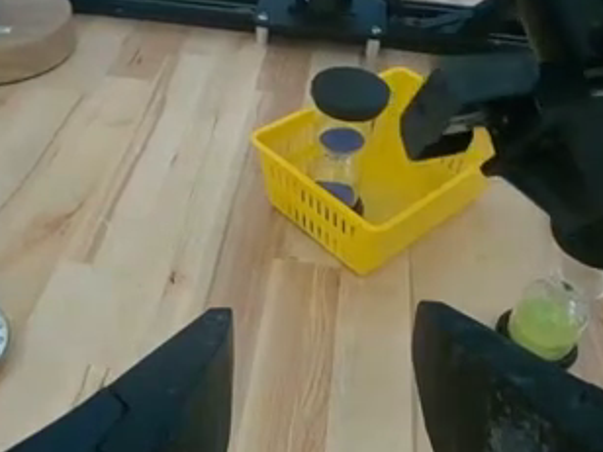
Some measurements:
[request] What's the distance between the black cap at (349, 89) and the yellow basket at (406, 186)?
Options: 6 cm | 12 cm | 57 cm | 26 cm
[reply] 12 cm
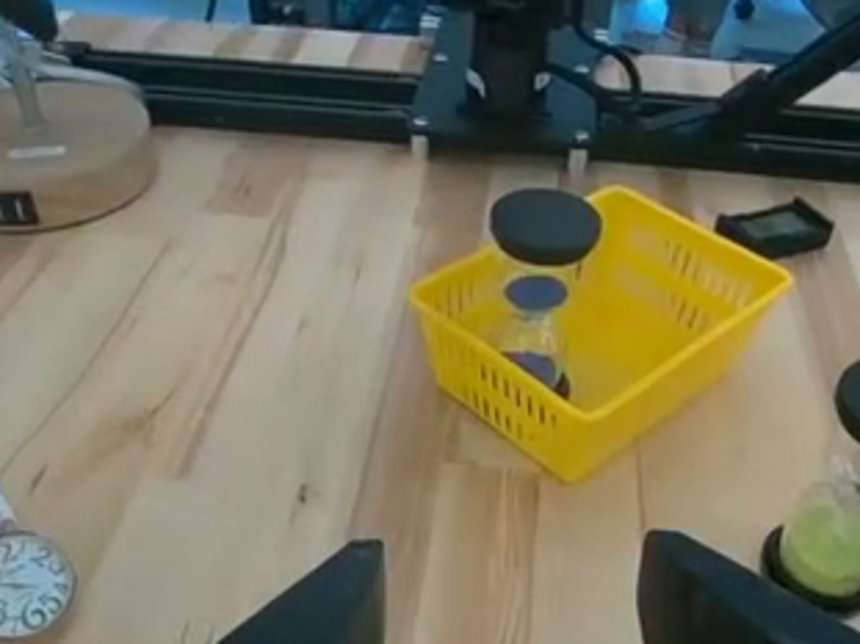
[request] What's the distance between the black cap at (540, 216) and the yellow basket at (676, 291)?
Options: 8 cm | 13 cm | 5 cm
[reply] 13 cm
